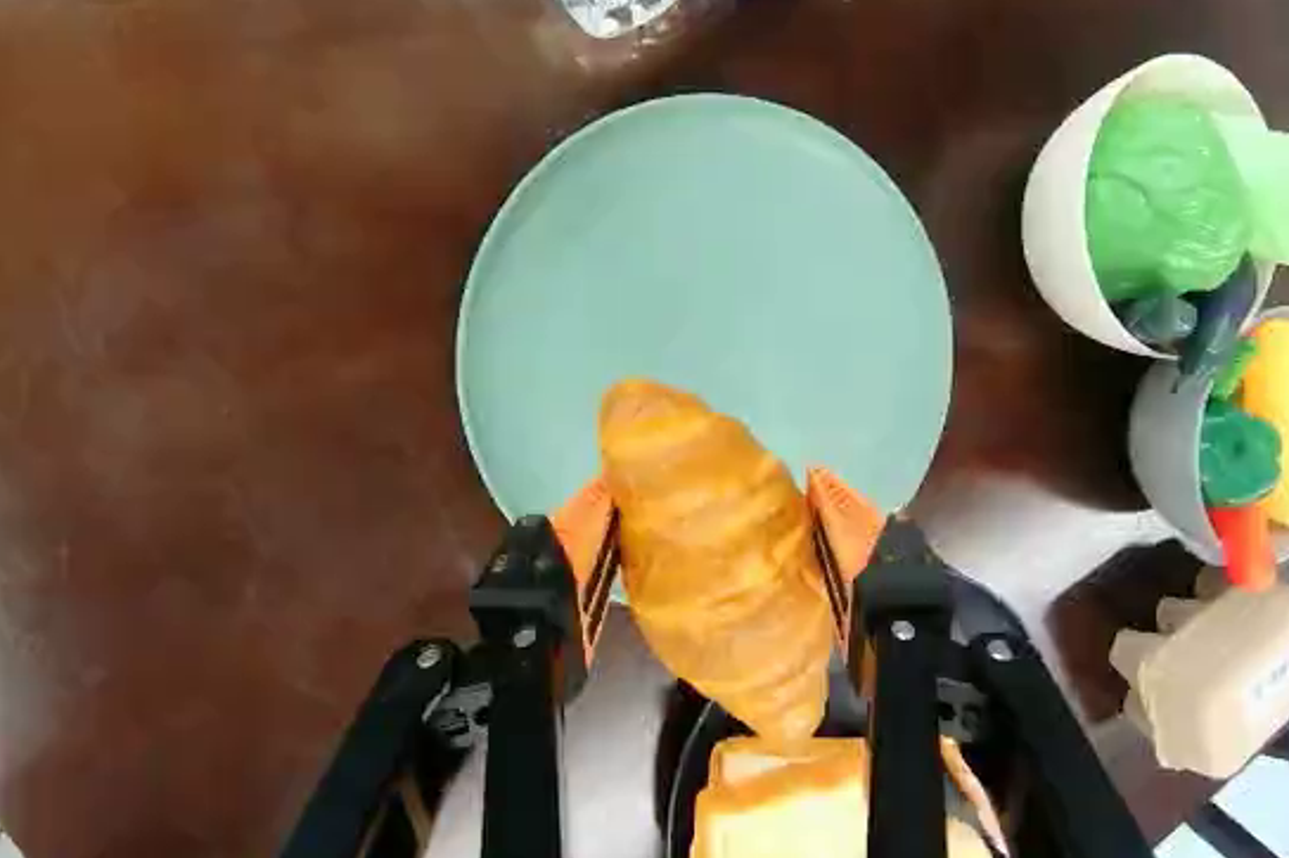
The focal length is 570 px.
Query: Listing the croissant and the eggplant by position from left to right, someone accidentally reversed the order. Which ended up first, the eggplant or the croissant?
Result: the eggplant
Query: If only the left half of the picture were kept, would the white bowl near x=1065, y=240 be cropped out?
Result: yes
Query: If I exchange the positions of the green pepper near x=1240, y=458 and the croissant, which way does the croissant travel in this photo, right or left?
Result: right
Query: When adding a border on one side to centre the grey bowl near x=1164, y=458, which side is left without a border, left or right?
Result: left
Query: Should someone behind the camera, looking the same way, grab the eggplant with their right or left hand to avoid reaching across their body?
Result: right
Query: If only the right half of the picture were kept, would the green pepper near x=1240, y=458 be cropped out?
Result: no
